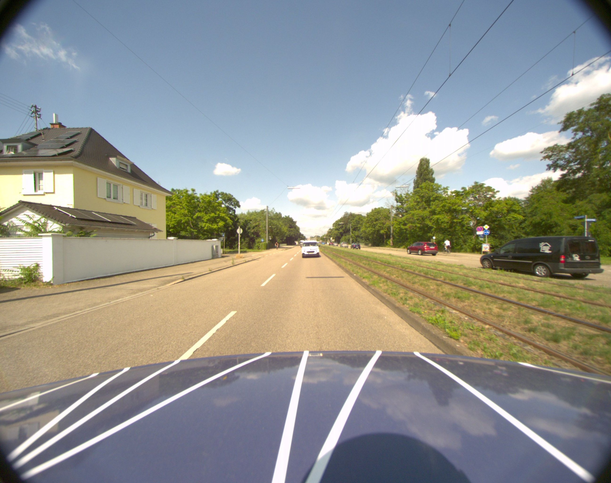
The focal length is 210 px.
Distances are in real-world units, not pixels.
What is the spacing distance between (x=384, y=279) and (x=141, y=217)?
21923mm

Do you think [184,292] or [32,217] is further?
[32,217]

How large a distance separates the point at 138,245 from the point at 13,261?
445 centimetres

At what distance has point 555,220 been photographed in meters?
22.5

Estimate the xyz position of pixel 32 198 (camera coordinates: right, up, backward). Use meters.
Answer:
(-18.03, 3.00, -14.11)

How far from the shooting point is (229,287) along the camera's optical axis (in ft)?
27.6

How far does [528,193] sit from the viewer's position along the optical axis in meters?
55.7

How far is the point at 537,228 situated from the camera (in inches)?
964

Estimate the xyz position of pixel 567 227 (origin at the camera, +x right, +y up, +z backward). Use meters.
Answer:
(27.13, 1.68, -22.29)

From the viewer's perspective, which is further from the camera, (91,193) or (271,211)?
(271,211)

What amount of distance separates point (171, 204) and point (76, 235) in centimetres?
2837

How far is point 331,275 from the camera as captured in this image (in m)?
10.4

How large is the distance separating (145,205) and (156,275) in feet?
42.4

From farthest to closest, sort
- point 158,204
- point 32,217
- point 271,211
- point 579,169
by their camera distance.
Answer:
point 271,211, point 579,169, point 158,204, point 32,217

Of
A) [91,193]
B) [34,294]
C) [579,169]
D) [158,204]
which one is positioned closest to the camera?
[34,294]

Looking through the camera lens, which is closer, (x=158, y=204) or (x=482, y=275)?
(x=482, y=275)

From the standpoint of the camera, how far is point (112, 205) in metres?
16.8

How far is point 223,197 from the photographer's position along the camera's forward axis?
50085mm

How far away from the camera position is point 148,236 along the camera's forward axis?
14531mm

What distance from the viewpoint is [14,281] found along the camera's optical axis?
8.42m

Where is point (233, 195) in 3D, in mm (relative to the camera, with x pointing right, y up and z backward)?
(-18004, 11848, -53052)

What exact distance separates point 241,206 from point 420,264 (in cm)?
4799

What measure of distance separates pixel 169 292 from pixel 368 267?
30.2 ft
